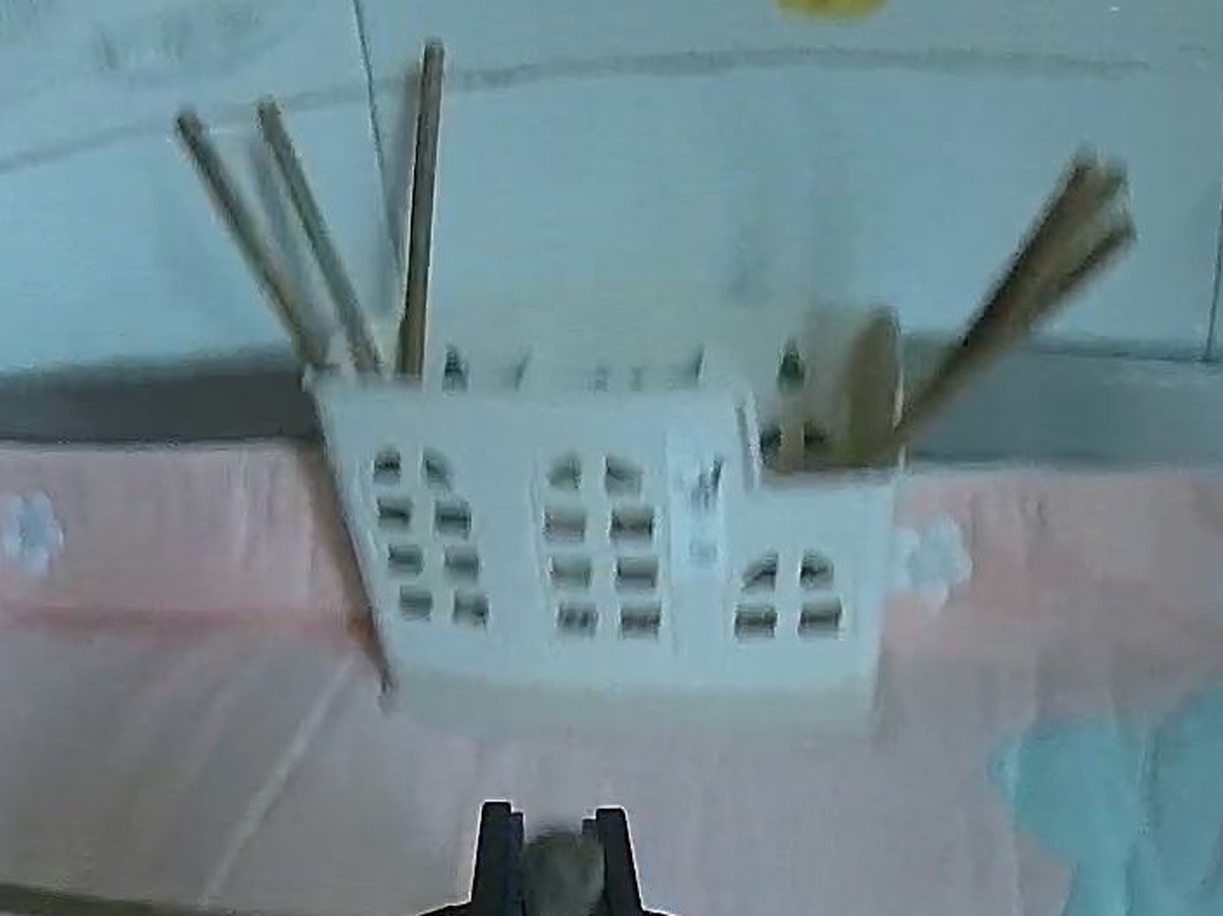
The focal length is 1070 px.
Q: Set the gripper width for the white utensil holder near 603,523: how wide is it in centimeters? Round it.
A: 19
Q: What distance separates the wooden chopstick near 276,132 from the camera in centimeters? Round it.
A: 39
